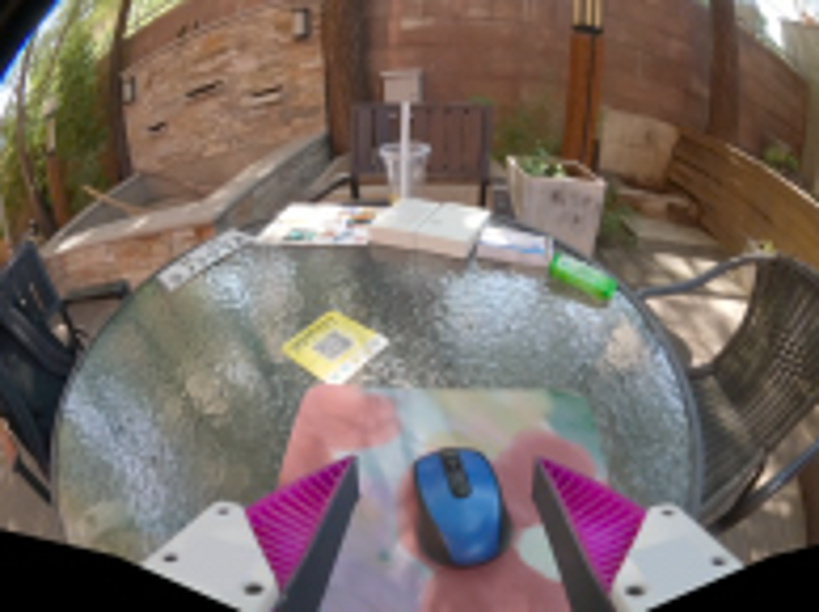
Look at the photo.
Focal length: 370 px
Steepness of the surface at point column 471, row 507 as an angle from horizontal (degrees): 2 deg
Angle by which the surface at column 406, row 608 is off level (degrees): 0 deg
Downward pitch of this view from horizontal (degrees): 37 deg
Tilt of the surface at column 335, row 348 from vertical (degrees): 89 deg
